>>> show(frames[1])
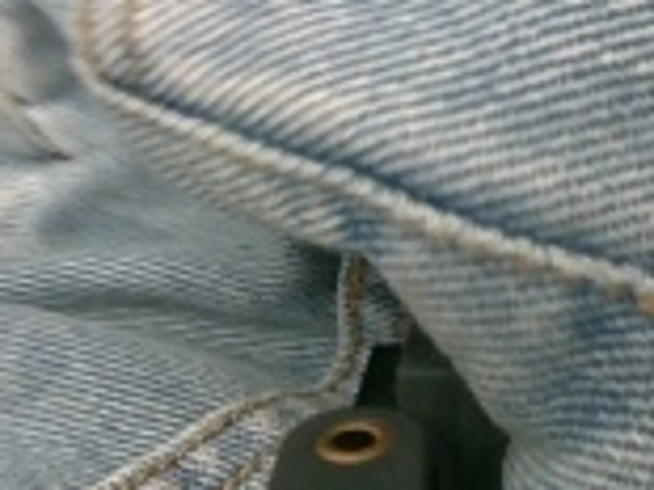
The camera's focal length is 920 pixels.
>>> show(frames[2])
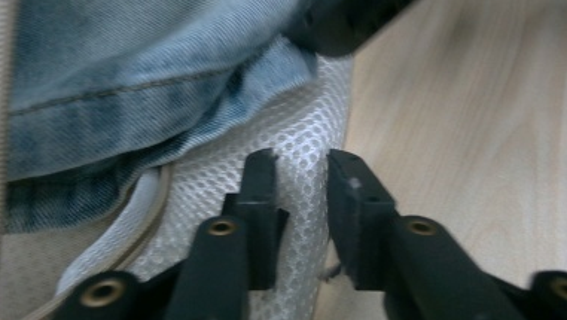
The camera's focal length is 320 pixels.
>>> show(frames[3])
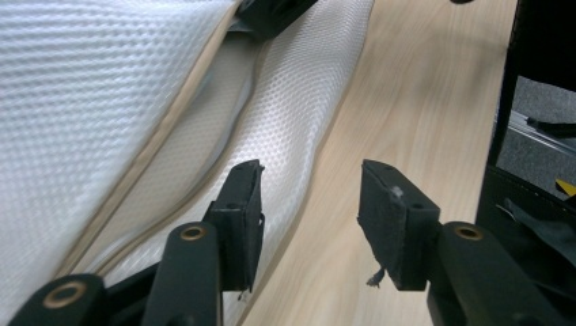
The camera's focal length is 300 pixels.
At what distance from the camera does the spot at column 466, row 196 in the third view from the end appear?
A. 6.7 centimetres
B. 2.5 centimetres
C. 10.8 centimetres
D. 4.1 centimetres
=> A
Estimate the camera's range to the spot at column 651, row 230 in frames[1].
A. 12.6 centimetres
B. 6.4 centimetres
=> B
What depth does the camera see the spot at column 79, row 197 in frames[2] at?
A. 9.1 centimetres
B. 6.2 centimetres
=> A
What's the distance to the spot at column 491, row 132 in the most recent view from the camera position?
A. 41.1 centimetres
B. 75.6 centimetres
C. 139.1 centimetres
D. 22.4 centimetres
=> D
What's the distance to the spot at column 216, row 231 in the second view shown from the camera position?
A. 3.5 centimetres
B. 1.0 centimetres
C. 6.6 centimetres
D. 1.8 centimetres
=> C
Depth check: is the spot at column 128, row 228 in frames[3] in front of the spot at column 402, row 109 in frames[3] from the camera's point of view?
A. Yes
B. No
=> A
